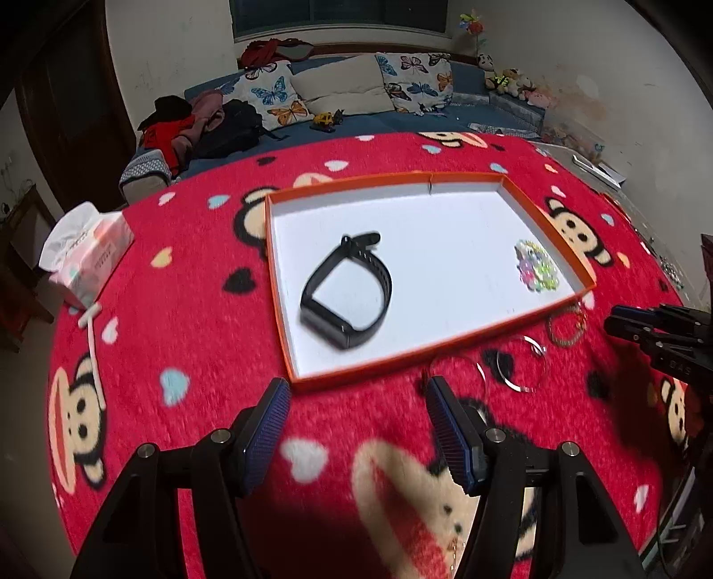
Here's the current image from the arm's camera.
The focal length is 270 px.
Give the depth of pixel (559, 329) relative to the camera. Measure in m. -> 0.212 metres, roughly.
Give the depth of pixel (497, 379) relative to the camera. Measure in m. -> 0.186 metres, roughly.
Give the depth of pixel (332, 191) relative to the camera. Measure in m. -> 0.266 metres, roughly.
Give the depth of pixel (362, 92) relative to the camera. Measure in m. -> 1.321 metres, roughly.
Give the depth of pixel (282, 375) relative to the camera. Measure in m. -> 0.187 metres, roughly.
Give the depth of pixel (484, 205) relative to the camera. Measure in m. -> 0.298 metres, roughly.
